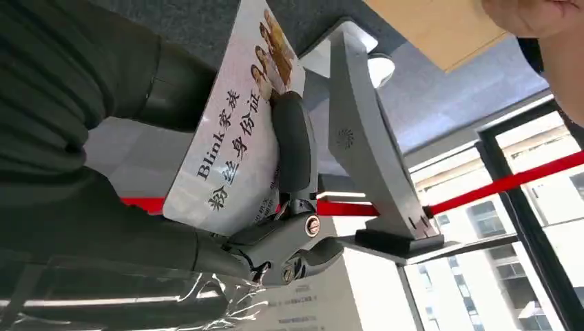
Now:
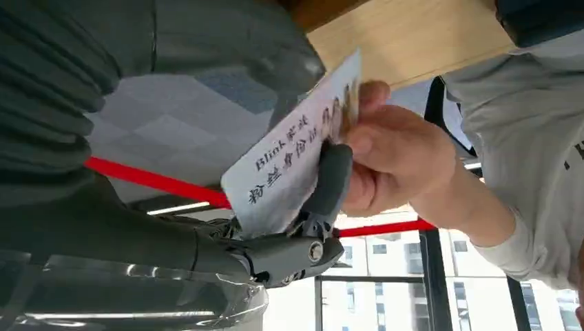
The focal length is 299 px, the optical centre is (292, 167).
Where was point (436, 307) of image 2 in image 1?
[542, 263]
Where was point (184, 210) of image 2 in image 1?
hidden
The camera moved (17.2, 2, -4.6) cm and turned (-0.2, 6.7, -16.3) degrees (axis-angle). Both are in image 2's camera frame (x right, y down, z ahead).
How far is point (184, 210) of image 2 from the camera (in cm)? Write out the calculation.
Same point in image 1: hidden, so can't triangulate
Estimated depth: about 425.7 cm
